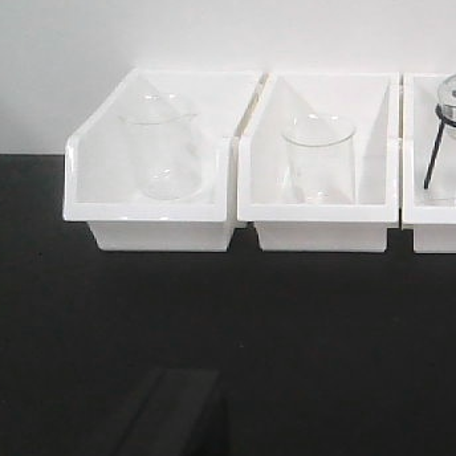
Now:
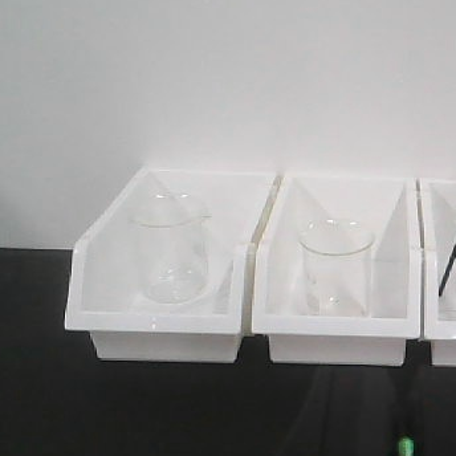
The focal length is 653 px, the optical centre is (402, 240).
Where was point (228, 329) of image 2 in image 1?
[215, 217]
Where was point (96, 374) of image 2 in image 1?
[95, 263]
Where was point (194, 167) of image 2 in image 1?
[181, 67]
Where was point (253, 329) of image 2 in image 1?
[239, 217]
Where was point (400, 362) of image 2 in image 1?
[383, 248]
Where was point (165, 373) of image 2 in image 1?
[160, 261]
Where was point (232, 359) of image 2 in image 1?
[224, 248]
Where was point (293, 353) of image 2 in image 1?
[280, 241]
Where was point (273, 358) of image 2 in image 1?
[262, 246]
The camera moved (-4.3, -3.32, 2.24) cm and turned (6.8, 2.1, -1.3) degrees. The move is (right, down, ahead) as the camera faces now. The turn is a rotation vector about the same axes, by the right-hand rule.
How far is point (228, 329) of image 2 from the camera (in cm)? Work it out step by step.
Match in image 1: (215, 217)
Lens distortion: small
With the camera's turn undone = (215, 217) rotated by (-6.8, -2.1, 1.3) degrees = (188, 290)
Disparity in x = 188 - 228 = -40 px
Pixels from centre = 188 - 402 = -214 px
Depth = (focal length * move right - pixels from centre * move ahead) / disparity = (653 * (-4.3) - (-214) * 2.24) / (-40) = (-2807.9 - (-479.36)) / (-40) = -2328.54 / (-40) = 58.2 cm
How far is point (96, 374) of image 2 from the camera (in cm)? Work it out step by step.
Match in image 1: (95, 263)
Lens distortion: small
With the camera's turn undone = (95, 263) rotated by (-6.8, -2.1, 1.3) degrees = (60, 335)
Disparity in y = 335 - 374 = -39 px
Pixels from centre = 335 - 240 = 95 px
Depth = (focal length * move down - pixels from centre * move ahead) / disparity = (653 * (-3.32) - 95 * 2.24) / (-39) = (-2167.96 - 212.8) / (-39) = -2380.76 / (-39) = 61.0 cm
